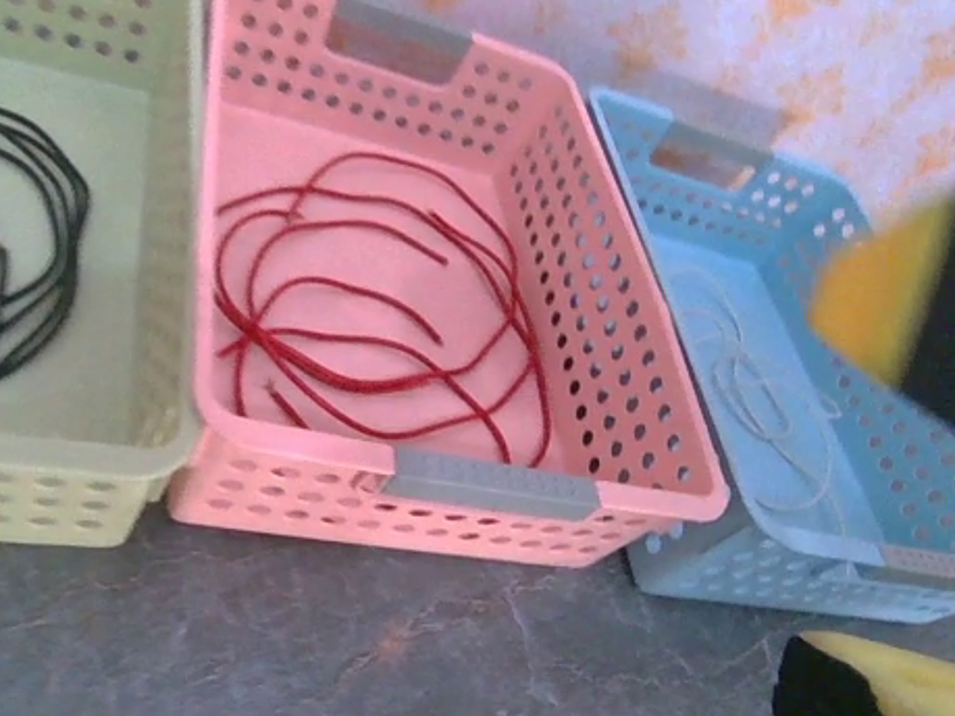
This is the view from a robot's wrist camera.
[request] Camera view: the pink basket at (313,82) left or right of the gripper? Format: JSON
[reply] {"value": "left"}
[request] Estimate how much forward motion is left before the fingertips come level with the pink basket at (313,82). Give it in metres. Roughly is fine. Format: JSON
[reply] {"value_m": 0.42}
